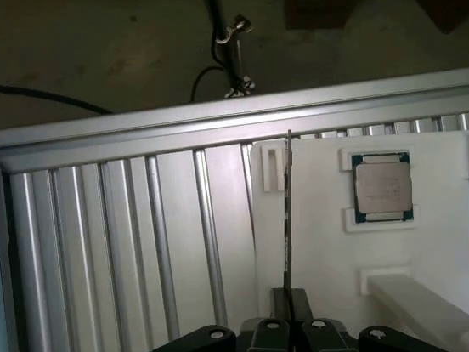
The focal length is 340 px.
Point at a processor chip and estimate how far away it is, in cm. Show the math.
Pixel: (381, 177)
Edge pixels: (380, 155), (384, 220)
Size in the image = sqrt((384 - 380)**2 + (220 - 155)**2) = 65 px
True size ~ 5.0 cm
Distance from the camera = focal length * true size / size in the image = 340 * 5.0 / 65 = 26.2 cm
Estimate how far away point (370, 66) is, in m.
1.15
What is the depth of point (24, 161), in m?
0.27
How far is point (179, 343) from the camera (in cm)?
9.5
